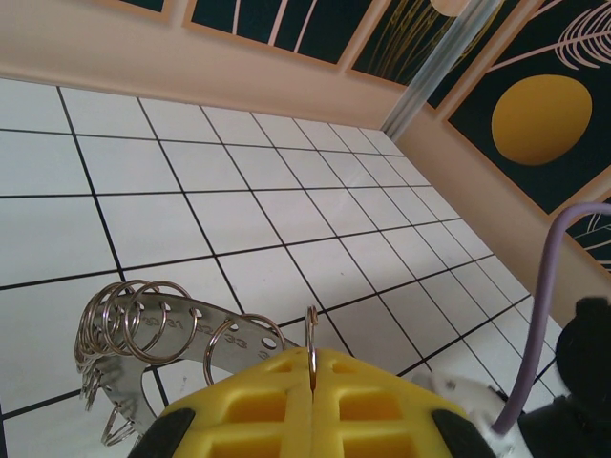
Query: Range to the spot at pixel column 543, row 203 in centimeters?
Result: 75.4 cm
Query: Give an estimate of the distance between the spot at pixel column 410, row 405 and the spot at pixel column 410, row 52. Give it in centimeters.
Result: 90.2 cm
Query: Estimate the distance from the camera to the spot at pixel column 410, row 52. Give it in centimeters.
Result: 83.0 cm
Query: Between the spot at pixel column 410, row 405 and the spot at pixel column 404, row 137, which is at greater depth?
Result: the spot at pixel column 404, row 137
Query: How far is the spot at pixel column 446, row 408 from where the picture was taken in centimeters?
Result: 6.4 cm
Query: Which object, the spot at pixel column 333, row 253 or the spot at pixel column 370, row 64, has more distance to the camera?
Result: the spot at pixel column 370, row 64
